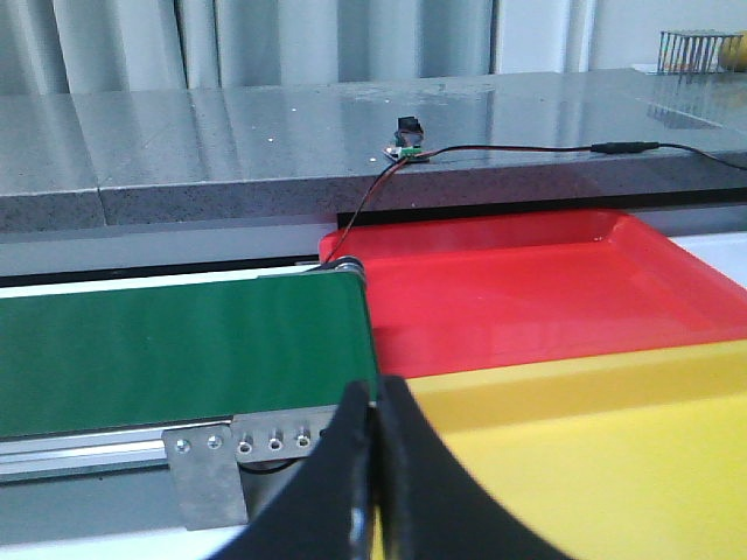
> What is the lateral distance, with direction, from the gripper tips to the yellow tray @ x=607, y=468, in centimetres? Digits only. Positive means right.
+13.3
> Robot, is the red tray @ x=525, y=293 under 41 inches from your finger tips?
yes
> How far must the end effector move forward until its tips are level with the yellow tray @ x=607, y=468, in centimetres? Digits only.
17.7
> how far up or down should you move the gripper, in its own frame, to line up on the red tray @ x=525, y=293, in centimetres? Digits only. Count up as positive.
-13.6
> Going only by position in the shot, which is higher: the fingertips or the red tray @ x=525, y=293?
the red tray @ x=525, y=293
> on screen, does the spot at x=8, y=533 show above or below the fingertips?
below
